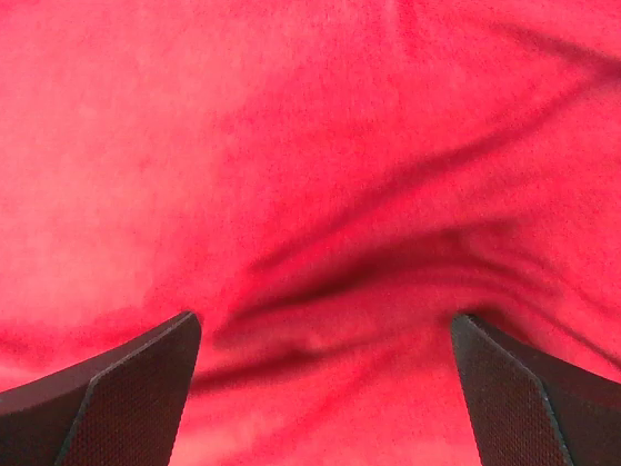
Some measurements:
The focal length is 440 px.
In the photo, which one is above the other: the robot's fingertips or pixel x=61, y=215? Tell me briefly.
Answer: In the photo, pixel x=61, y=215 is above the robot's fingertips.
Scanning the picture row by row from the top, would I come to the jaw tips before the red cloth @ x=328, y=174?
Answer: No.
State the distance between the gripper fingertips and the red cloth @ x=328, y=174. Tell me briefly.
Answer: Something like 50 mm.
